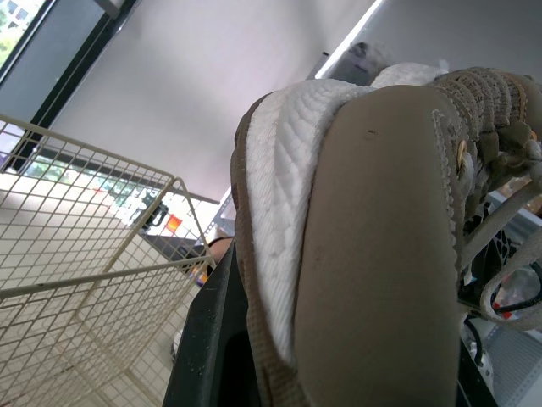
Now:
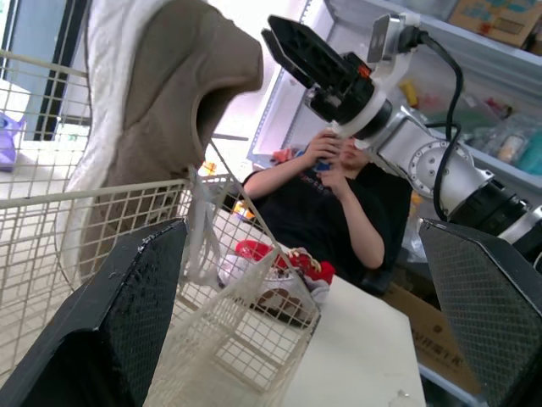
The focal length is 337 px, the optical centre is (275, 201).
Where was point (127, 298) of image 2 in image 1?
on the gripper
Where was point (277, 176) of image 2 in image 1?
hidden
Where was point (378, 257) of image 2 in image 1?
hidden
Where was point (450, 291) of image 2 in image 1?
on the gripper
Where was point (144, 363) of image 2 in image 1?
on the gripper
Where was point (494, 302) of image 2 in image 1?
on the gripper
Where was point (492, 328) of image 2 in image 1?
on the gripper
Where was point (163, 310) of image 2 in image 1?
on the gripper
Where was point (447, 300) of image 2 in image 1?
on the gripper
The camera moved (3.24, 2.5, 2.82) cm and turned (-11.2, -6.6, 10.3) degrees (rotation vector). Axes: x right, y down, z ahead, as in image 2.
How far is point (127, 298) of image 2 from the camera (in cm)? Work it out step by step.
In image 1: it moves with the camera, so can't triangulate
Depth ≈ 6.3 cm
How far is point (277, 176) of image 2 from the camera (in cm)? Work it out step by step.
In image 1: hidden, so can't triangulate
Depth ≈ 115.6 cm
